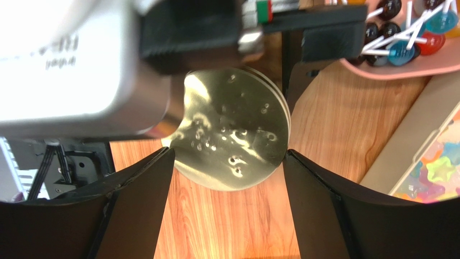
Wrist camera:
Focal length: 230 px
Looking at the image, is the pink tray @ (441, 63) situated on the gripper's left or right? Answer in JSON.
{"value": "right"}
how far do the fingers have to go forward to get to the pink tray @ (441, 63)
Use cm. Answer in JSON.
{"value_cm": 3.9}
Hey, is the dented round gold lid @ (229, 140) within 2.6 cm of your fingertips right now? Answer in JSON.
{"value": true}
